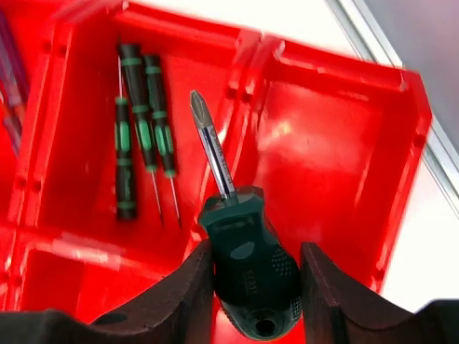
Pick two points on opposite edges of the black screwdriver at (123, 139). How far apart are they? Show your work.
Real span ≈ 12.2 cm
Opposite edges: (120, 63), (127, 219)
Span in pixels = √((127 − 120)² + (219 − 63)²) = 156 px
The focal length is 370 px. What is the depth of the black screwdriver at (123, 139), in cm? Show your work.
Distance = focal length × real span ÷ span in pixels = 370 × 12.2 ÷ 156 = 28.9 cm
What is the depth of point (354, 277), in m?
0.262
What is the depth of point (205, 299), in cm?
8.8
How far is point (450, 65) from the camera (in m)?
0.279
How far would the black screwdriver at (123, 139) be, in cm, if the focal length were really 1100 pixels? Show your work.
Distance = focal length × real span ÷ span in pixels = 1100 × 12.2 ÷ 156 = 86.0 cm
